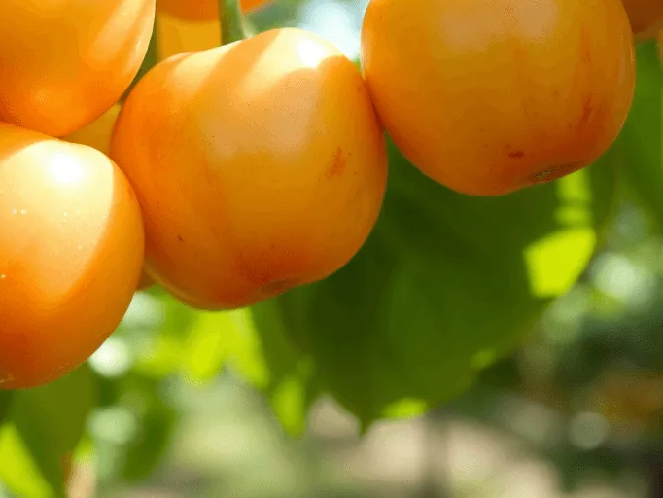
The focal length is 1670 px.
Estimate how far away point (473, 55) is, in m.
0.125
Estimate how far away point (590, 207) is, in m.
0.167
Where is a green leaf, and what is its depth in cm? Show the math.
Position in the image: (443, 287)
Opposite edges: (318, 368), (608, 182)
Apparent span = √((608 − 318)² + (368 − 182)²) = 345 px
Actual span ≈ 3.5 cm
Distance from the camera = focal length × actual span / apparent span = 1670 × 3.5 / 345 = 16.9 cm
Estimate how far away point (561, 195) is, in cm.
16.7
